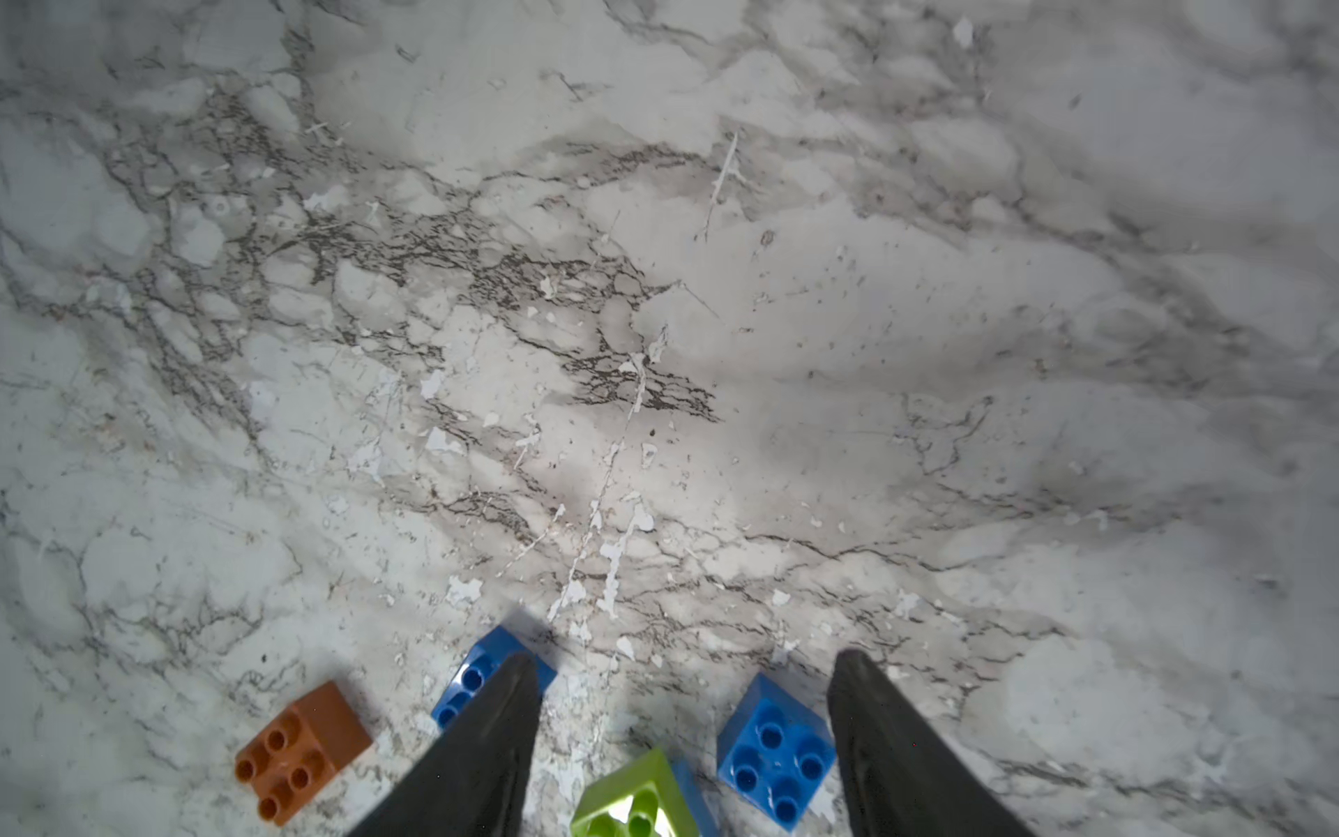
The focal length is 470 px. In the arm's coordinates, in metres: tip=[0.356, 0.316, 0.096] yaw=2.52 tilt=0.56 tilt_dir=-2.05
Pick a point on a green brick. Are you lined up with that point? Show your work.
Green brick: pixel (630, 797)
Spot straight below the gripper: (696, 572)
Offset right in the picture ≈ -0.020 m
Offset up in the picture ≈ -0.059 m
Picture right, in the arm's axes = (cos(yaw), sin(yaw)) = (cos(2.52), sin(2.52)) = (-0.813, 0.582)
Picture up, in the arm's axes = (-sin(yaw), cos(yaw)) = (-0.582, -0.813)
Move = offset right × picture right + offset up × picture up = -0.020 × (-0.813, 0.582) + (-0.059) × (-0.582, -0.813) = (0.051, 0.036) m
New position = tip + move = (0.356, 0.316) + (0.051, 0.036) = (0.407, 0.352) m
Distance to move = √(0.051² + 0.036²) = 0.062 m
Lined up (within 0.02 m)? 0.062 ≥ 0.02, so no
